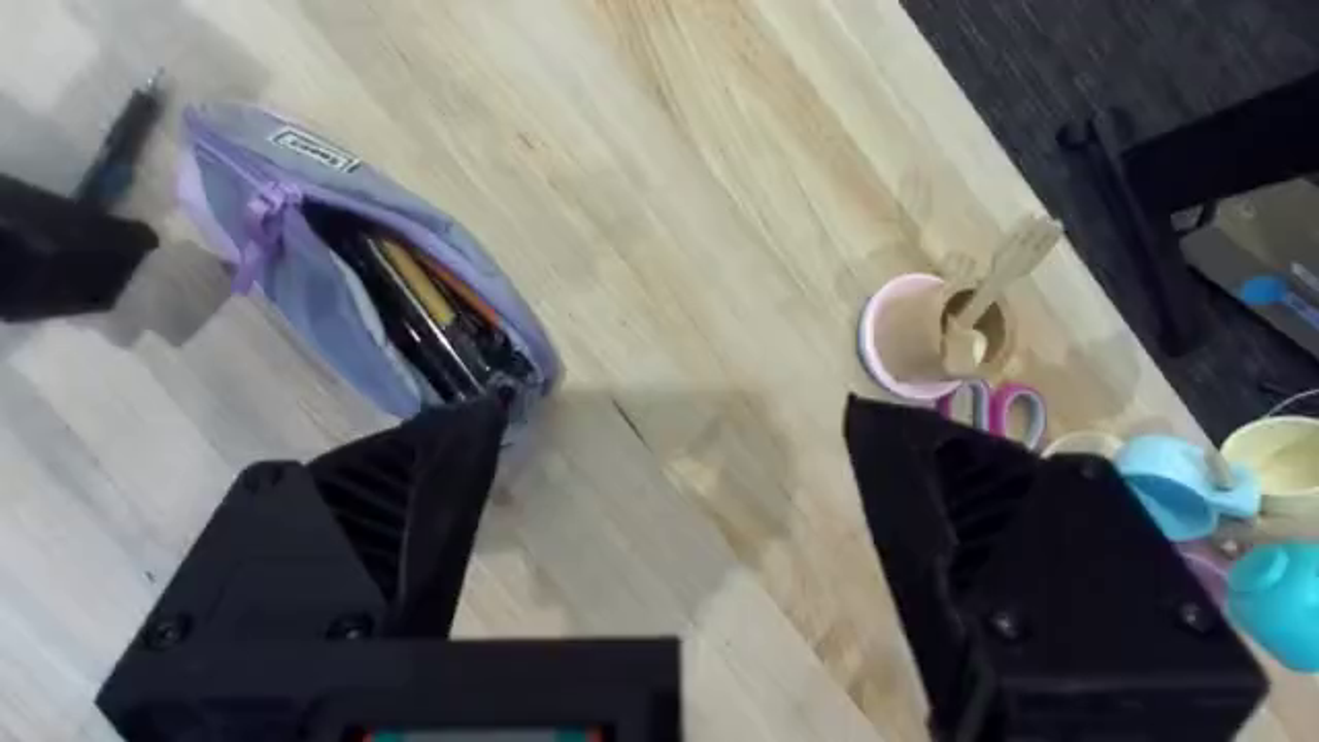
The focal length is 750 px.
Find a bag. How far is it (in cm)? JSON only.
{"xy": [382, 281], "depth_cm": 39.3}
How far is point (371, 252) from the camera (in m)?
0.39
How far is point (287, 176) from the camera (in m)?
0.33
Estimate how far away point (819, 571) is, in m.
0.47
